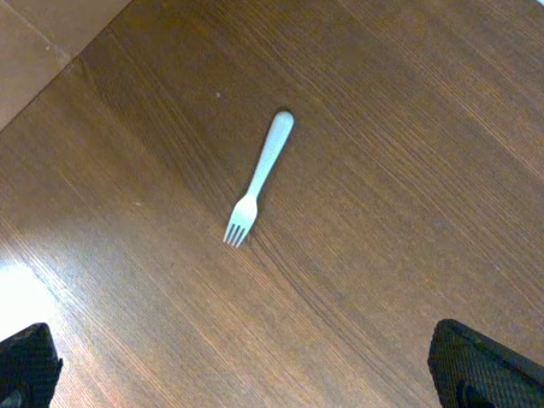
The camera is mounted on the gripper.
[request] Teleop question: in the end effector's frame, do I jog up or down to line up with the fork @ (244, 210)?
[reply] down
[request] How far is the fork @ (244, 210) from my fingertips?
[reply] 344 mm
